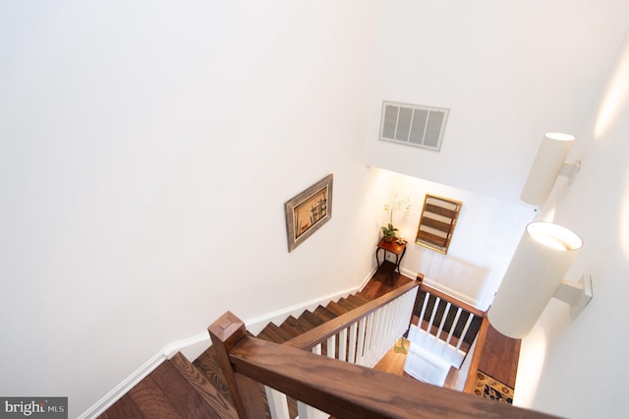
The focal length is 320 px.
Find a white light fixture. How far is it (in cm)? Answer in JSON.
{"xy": [538, 279], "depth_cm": 107.1}
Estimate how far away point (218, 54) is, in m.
1.427
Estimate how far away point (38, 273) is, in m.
1.188
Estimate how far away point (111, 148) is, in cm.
122.8
